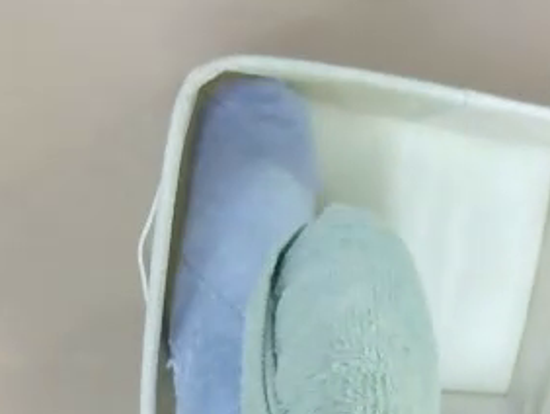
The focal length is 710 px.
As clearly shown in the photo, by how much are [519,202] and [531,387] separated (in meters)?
0.135

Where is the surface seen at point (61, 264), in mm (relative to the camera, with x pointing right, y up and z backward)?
(-146, -37, -469)

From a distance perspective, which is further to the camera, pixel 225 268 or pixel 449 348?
pixel 449 348

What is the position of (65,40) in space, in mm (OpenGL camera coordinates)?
(-139, 111, -448)

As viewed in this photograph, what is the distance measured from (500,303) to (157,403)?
0.269 meters

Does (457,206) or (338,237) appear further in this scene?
(457,206)

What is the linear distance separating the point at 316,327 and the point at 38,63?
1.144ft

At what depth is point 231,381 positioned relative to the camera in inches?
12.60

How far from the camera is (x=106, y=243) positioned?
47.0 cm

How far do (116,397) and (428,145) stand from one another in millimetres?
280

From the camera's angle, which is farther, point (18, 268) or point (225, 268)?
point (18, 268)

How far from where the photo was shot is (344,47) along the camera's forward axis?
0.466 m

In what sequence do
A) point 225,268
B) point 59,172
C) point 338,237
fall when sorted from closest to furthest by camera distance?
point 338,237, point 225,268, point 59,172

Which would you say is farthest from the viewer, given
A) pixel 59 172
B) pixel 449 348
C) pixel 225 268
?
pixel 449 348

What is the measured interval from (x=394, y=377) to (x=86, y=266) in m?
0.355

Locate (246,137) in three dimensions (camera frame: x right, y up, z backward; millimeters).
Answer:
(-16, 40, -405)

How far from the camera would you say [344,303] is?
0.578ft

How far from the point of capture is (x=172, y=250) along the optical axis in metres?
0.387

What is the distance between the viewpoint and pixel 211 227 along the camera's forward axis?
1.235ft

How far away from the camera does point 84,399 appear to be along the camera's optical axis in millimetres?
483

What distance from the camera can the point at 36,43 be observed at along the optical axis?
0.447m

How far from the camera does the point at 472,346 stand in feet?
1.638

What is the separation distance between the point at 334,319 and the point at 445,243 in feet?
1.092
